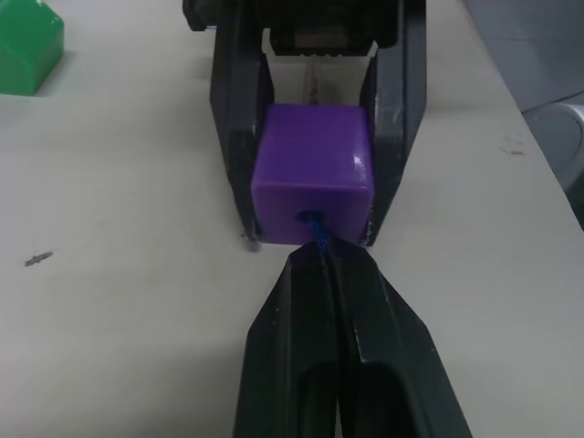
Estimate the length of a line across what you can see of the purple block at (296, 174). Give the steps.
Physical span: about 2.8 cm
Opposite edges: (254, 174), (371, 174)
Span in pixels = 371 - 254 = 117 px
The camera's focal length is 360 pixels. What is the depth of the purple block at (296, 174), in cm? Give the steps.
Depth = focal length * physical span / span in pixels = 360 * 2.8 / 117 = 8.6 cm
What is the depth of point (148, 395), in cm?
9.1
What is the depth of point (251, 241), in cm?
11.2
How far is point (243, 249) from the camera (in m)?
0.111
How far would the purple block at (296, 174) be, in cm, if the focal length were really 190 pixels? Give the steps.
Depth = focal length * physical span / span in pixels = 190 * 2.8 / 117 = 4.5 cm
